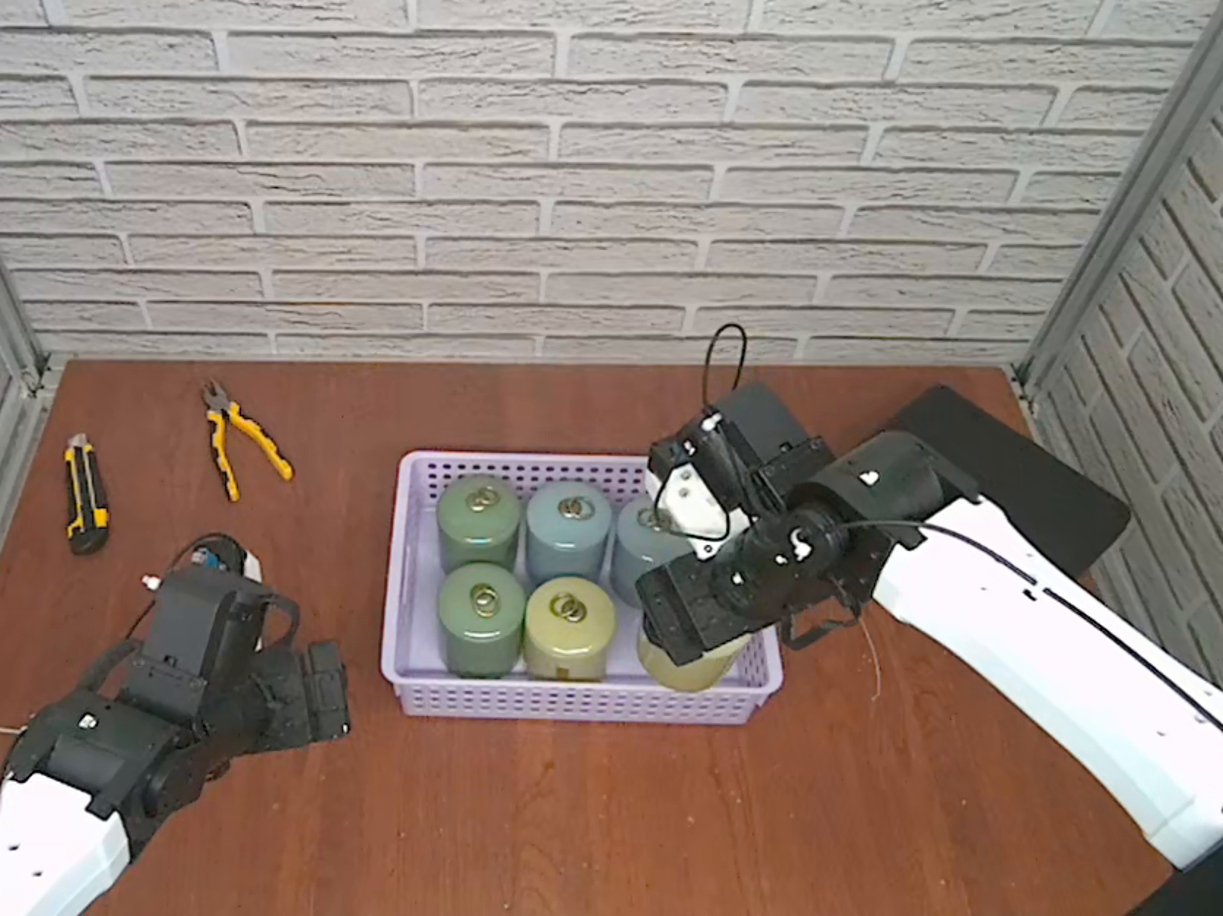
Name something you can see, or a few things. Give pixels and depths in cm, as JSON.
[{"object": "yellow black utility knife", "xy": [88, 523], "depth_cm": 106.8}, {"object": "yellow black pliers", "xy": [222, 411], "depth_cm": 116.3}]
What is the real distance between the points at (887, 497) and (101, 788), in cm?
42.4
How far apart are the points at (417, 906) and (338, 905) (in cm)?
6.4
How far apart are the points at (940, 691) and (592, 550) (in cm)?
34.5
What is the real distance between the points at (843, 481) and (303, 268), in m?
0.759
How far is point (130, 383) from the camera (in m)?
1.216
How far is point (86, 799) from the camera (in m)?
0.522
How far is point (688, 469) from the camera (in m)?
0.647
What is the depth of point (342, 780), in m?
0.918
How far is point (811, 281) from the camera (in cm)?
118.2
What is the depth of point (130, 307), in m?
1.212
